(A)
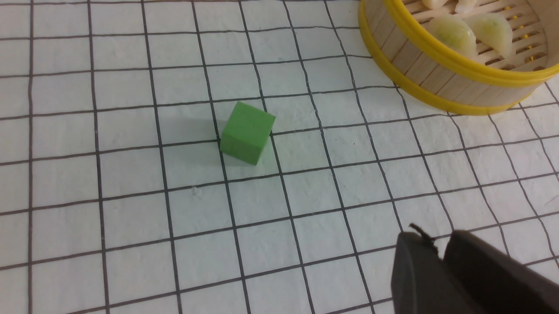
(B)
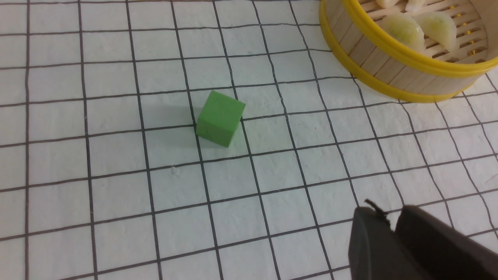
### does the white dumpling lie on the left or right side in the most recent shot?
right

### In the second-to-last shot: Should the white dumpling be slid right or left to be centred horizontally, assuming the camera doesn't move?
left

